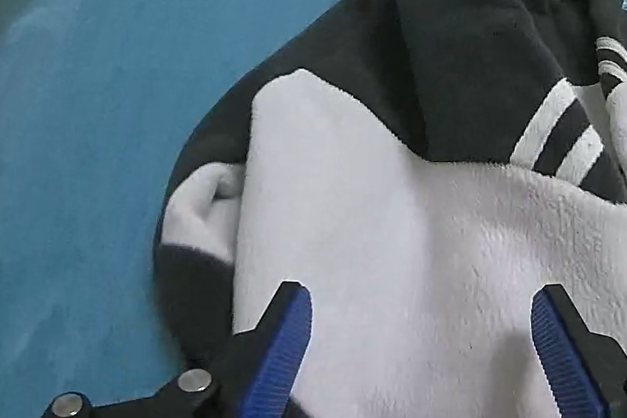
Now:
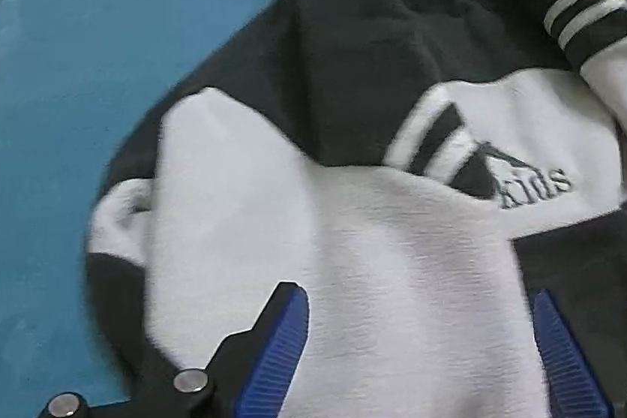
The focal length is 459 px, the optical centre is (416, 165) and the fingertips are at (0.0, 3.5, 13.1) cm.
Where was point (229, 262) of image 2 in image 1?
[323, 259]
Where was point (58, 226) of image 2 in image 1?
[120, 211]
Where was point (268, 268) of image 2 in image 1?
[366, 268]
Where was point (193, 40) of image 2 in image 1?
[272, 22]
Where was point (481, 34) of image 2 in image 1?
[569, 37]
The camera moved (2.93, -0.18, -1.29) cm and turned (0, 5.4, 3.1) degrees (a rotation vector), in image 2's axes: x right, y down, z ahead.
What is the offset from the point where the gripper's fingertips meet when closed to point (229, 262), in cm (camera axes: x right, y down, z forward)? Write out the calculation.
In image 1: (323, 259)
Lens distortion: too large to triangulate
Depth ≈ 15.3 cm
Right of the camera ≈ -6.8 cm
Down from the camera ≈ 3.5 cm
From the fingertips = (right, down, depth) − fingertips = (-6.8, 3.5, 15.3) − (0.0, 3.5, 13.1) = (-6.8, 0.0, 2.2) cm
Would closing now pinch that exact spot? no
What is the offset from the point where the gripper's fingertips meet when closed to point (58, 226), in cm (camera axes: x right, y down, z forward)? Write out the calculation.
In image 1: (120, 211)
Lens distortion: too large to triangulate
Depth ≈ 17.6 cm
Right of the camera ≈ -17.9 cm
Down from the camera ≈ 3.0 cm
From the fingertips = (right, down, depth) − fingertips = (-17.9, 3.0, 17.6) − (0.0, 3.5, 13.1) = (-17.9, -0.5, 4.5) cm
Would closing now pinch that exact spot? no
